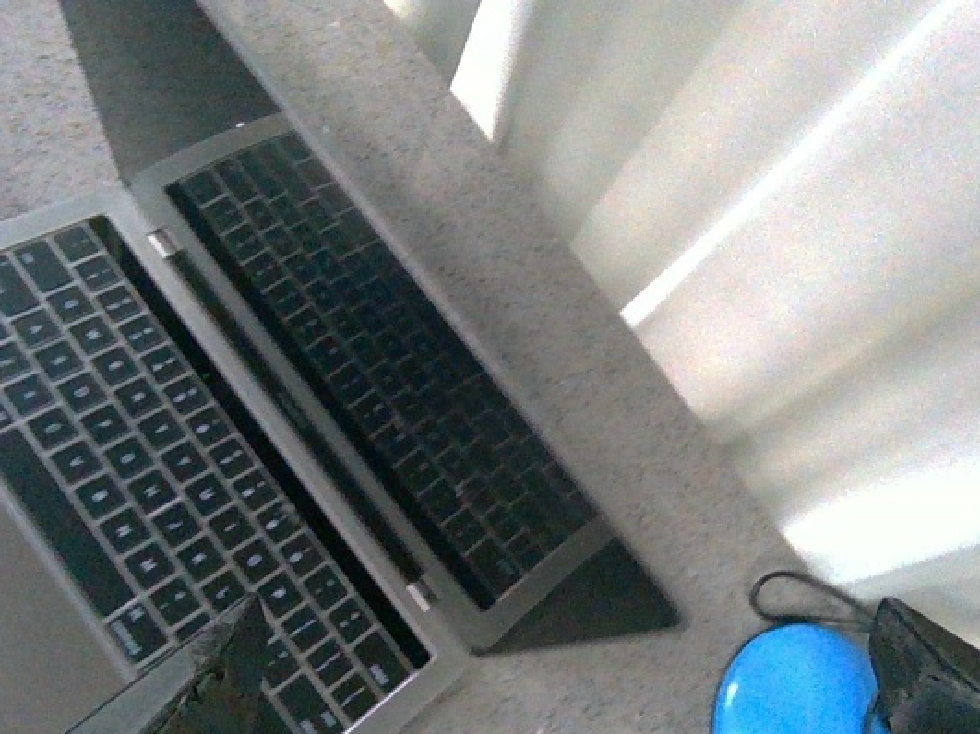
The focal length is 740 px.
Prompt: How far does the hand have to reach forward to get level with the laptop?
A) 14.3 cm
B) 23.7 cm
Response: B

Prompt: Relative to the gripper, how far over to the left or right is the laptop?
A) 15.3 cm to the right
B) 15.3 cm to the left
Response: B

